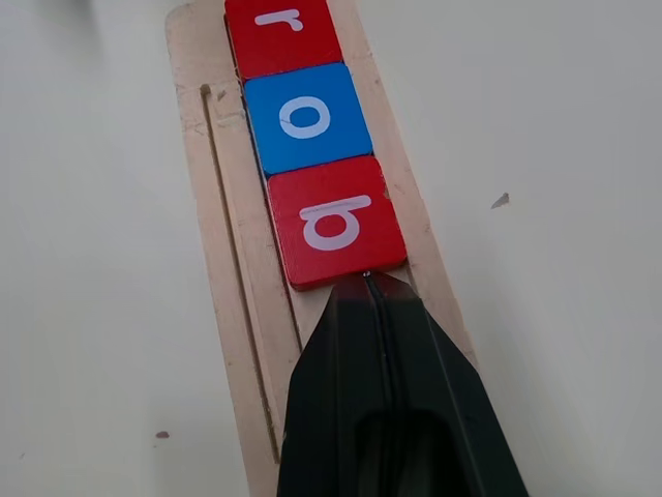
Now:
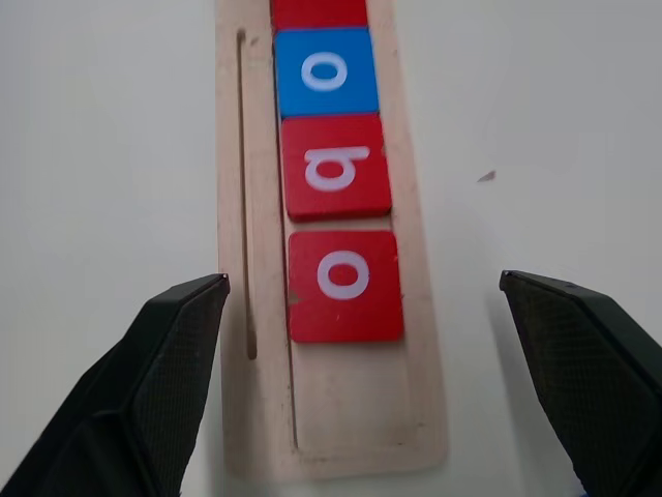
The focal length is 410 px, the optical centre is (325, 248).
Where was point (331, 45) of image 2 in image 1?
[307, 86]
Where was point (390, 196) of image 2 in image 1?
[403, 244]
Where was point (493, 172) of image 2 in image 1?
[506, 195]
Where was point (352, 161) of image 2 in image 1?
[353, 212]
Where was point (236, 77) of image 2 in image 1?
[208, 138]
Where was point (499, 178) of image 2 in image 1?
[513, 202]
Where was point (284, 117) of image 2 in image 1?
[269, 175]
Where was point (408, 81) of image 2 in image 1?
[395, 110]
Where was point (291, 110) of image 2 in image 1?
[275, 166]
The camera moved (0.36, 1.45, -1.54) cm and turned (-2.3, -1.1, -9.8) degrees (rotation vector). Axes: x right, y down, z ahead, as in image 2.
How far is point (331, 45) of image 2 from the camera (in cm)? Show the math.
Same point in image 1: (307, 86)
Lens distortion: small
Without the rotation = (307, 86) rotated by (2.3, 1.1, 9.8) degrees = (344, 67)
Disparity in y = 67 − 45 = 22 px
Pixels from centre = 67 − 248 = -181 px
Depth = (focal length × move down − pixels from centre × move ahead) ÷ disparity = (410 × 1.45 − (-181) × (-1.54)) ÷ 22 = (594.5 − 278.74) ÷ 22 = 315.76 ÷ 22 = 14.4 cm
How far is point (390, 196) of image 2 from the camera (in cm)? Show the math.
Same point in image 1: (403, 244)
Lens distortion: small
Without the rotation = (403, 244) rotated by (2.3, 1.1, 9.8) degrees = (412, 242)
Disparity in y = 242 − 196 = 46 px
Pixels from centre = 242 − 248 = -6 px
Depth = (focal length × move down − pixels from centre × move ahead) ÷ disparity = (410 × 1.45 − (-6) × (-1.54)) ÷ 46 = (594.5 − 9.24) ÷ 46 = 585.26 ÷ 46 = 12.7 cm
